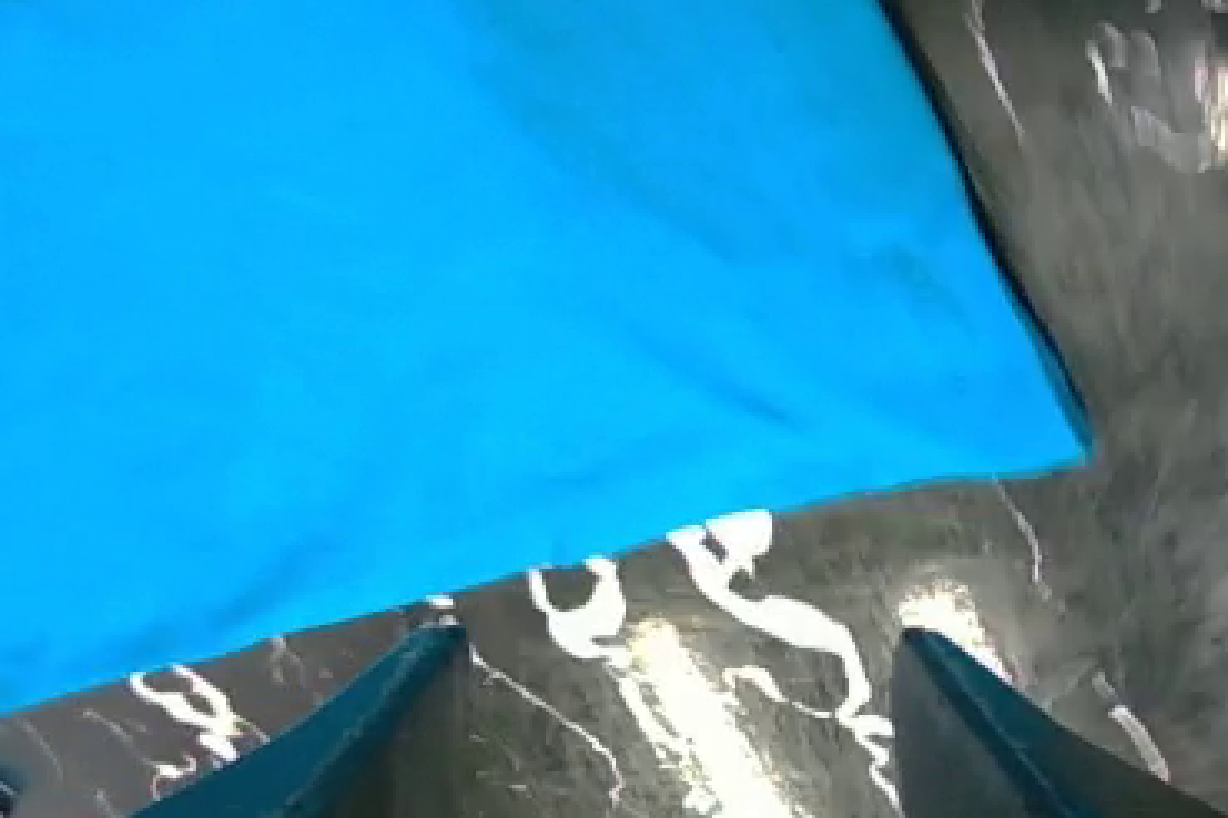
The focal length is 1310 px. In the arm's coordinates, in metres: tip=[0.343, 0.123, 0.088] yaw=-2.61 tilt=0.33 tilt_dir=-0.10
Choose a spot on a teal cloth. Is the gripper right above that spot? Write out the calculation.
Teal cloth: pixel (254, 161)
Going straight down, the gripper lands at: (814, 309)
Error right in the picture ≈ -0.095 m
Error up in the picture ≈ 0.016 m
Picture right, in the arm's axes = (cos(yaw), sin(yaw)) = (cos(-2.61), sin(-2.61)) = (-0.862, -0.507)
Picture up, in the arm's axes = (-sin(yaw), cos(yaw)) = (0.507, -0.862)
Move = error right × picture right + error up × picture up = -0.095 × (-0.862, -0.507) + 0.016 × (0.507, -0.862) = (0.090, 0.034) m
Target = tip + move = (0.343, 0.123) + (0.090, 0.034) = (0.433, 0.157) m
Distance to move = √(0.090² + 0.034²) = 0.096 m
Lined up (within 0.02 m)? 0.096 ≥ 0.02, so no
